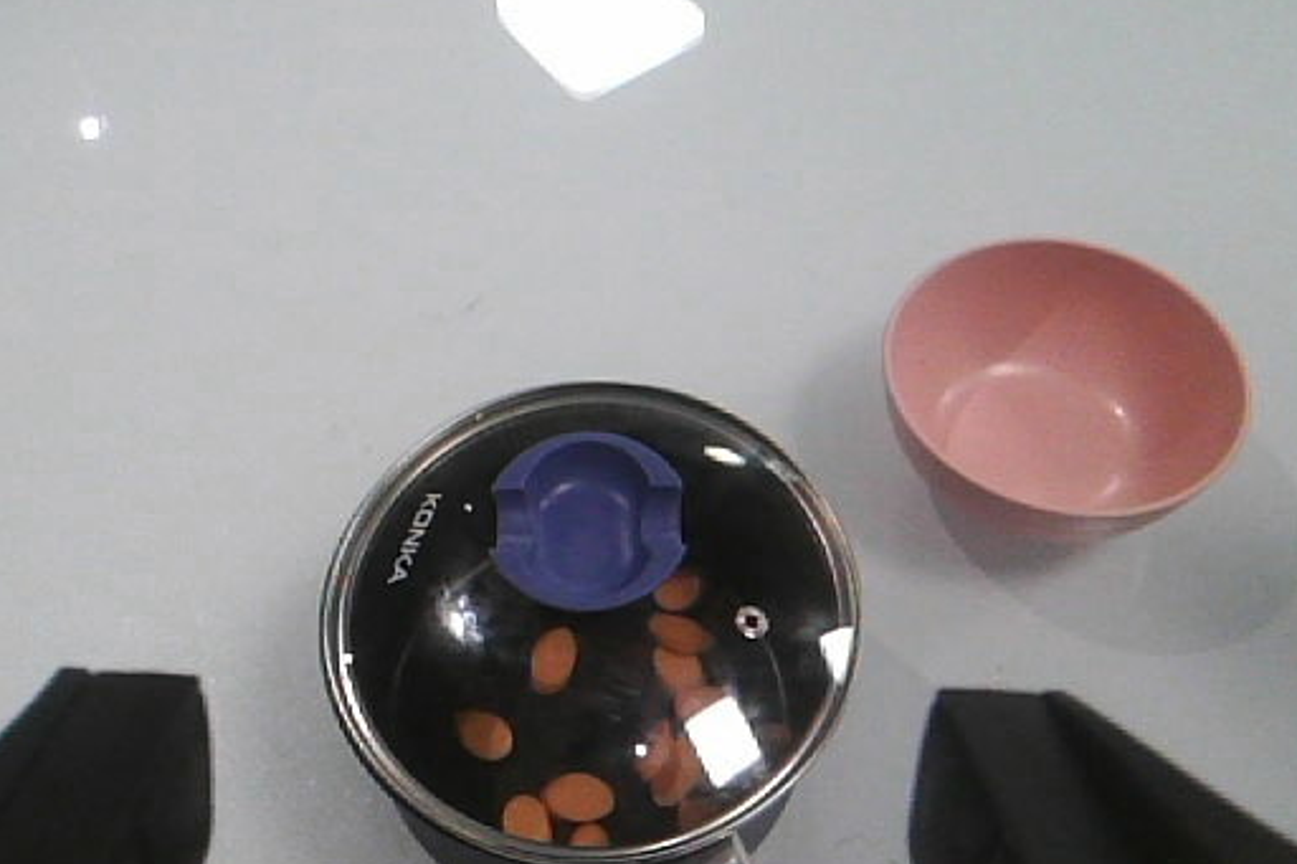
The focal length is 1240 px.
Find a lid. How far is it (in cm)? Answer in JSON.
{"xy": [591, 599], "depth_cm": 34.4}
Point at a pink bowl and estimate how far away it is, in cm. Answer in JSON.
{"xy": [1070, 393], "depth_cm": 53.1}
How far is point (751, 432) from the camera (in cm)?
42.4
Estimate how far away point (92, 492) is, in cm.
53.2
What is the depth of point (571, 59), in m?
0.672
